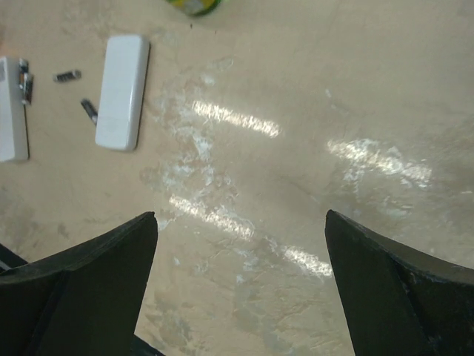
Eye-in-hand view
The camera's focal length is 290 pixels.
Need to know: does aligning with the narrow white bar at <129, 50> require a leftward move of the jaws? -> yes
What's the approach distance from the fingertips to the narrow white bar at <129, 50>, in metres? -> 0.246
